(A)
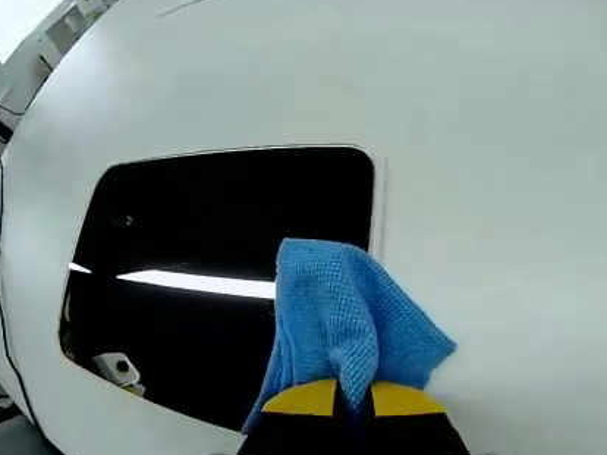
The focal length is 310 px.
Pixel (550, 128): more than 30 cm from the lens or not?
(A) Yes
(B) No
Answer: (B)
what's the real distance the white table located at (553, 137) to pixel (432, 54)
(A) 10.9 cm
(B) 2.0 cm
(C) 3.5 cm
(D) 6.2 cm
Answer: (A)
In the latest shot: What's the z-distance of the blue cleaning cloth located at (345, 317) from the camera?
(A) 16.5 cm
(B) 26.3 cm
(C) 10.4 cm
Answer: (C)
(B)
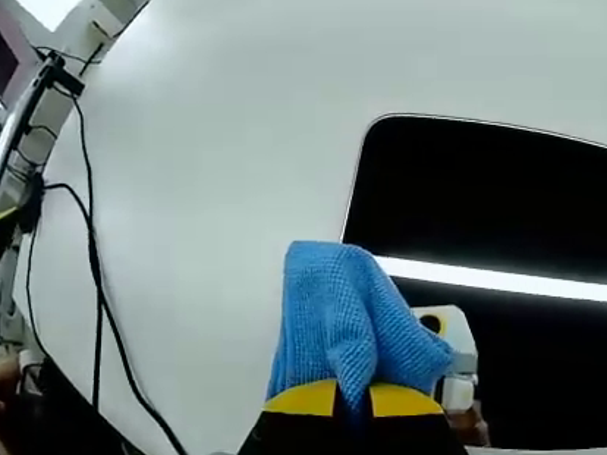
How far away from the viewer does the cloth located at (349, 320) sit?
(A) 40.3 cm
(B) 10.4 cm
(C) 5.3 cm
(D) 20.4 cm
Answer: (B)
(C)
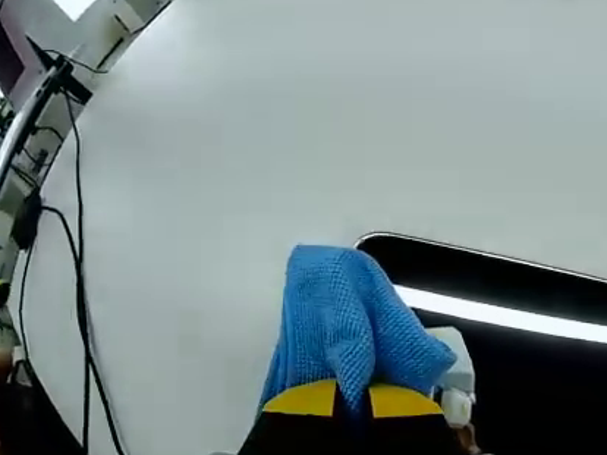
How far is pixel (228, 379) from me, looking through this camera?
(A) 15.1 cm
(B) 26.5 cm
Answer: (A)
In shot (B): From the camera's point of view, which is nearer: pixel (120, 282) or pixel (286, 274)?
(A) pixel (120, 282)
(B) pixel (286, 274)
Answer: (B)
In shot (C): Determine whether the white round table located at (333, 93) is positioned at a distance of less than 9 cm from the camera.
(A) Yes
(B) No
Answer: (B)
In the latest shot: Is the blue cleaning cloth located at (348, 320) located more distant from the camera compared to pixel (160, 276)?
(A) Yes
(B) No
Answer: (B)
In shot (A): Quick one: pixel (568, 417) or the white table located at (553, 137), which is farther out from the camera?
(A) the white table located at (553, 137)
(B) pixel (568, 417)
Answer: (A)
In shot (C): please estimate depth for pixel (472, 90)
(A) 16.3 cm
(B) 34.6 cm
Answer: (A)
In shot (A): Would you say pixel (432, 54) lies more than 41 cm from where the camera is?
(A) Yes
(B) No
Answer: (B)
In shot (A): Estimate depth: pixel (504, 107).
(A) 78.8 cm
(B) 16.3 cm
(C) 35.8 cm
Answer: (B)
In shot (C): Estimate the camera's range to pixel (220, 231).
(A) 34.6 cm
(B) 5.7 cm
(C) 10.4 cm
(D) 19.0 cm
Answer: (D)
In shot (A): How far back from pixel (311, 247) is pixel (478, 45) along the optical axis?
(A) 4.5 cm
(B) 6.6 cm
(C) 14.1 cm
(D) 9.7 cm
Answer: (B)
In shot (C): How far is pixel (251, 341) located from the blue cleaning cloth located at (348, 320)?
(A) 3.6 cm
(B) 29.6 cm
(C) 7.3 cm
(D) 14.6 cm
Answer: (C)
